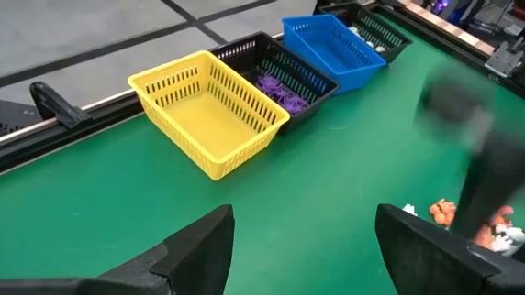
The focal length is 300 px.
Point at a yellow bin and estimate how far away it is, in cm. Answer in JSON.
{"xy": [218, 118], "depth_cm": 37.4}
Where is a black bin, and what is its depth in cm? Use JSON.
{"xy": [255, 56], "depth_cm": 44.0}
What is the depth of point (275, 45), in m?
0.423
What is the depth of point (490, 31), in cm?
256.2
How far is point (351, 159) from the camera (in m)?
0.397
